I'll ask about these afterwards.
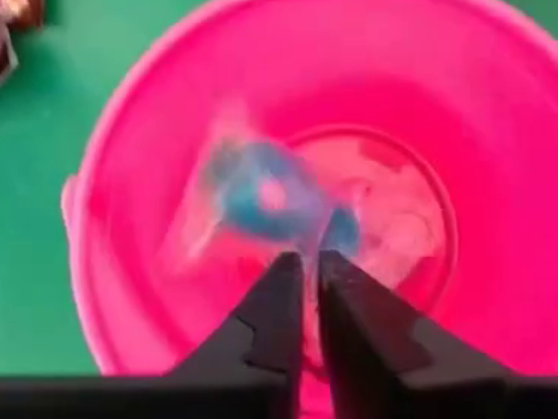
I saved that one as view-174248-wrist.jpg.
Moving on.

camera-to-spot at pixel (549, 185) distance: 13.4 cm
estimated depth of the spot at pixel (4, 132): 27.0 cm
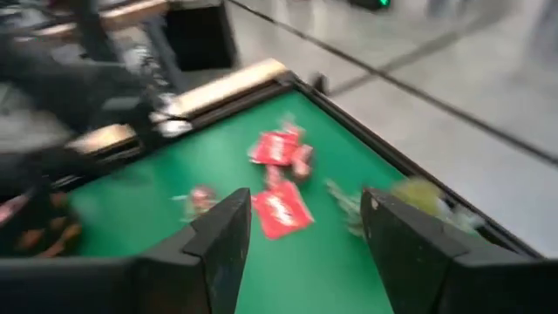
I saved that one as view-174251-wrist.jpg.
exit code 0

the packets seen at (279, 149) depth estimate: 51.7 cm
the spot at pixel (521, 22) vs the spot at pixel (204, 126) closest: the spot at pixel (204, 126)
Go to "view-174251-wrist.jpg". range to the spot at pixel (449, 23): 262.9 cm
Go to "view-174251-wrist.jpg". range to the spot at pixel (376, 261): 9.4 cm
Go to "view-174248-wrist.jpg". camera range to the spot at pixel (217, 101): 14.8 cm
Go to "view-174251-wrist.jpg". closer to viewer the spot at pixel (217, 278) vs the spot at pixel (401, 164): the spot at pixel (217, 278)
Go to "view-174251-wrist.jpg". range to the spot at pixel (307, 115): 62.8 cm
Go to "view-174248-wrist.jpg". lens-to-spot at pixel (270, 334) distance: 6.7 cm
